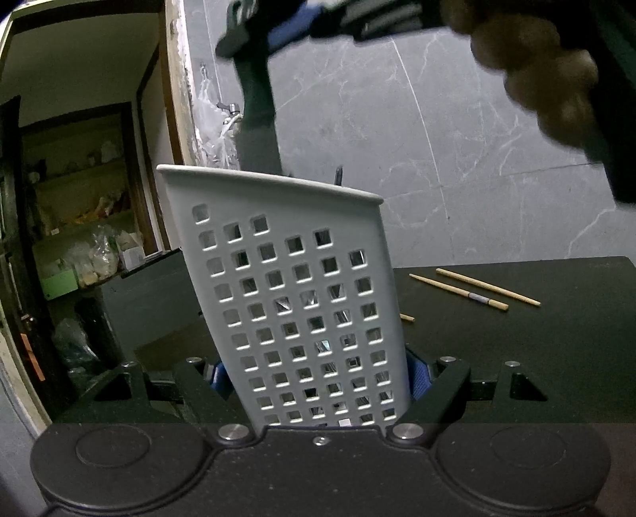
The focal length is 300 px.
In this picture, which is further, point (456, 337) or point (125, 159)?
point (125, 159)

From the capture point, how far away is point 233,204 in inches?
3.46

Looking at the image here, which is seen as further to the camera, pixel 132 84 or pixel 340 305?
pixel 132 84

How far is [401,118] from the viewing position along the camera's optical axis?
0.48 metres

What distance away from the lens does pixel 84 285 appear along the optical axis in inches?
55.71

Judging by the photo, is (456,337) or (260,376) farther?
(456,337)

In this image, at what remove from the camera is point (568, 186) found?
1.060ft

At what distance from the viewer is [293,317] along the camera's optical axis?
0.319ft

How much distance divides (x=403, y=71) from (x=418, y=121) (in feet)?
0.34

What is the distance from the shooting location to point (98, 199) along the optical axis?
1509mm

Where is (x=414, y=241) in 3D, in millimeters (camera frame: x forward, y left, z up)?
(548, -172, 64)

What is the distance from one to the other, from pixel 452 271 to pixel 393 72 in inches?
14.95

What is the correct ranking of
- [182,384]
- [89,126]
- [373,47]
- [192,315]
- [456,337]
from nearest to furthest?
[182,384], [456,337], [373,47], [192,315], [89,126]

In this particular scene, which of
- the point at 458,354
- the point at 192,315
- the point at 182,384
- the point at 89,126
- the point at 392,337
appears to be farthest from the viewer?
the point at 89,126

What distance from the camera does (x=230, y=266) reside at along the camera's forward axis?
9.4 cm

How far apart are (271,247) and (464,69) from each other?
1.620 feet

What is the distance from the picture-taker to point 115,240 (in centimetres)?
160.6

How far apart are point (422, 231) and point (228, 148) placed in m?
0.45

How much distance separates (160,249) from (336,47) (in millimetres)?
1696

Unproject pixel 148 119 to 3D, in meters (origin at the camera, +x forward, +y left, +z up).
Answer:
(1.459, 1.119, 0.989)

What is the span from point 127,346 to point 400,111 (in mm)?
1163

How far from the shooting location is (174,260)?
1.11m

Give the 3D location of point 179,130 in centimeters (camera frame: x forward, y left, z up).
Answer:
(78.4, 45.8, 46.0)
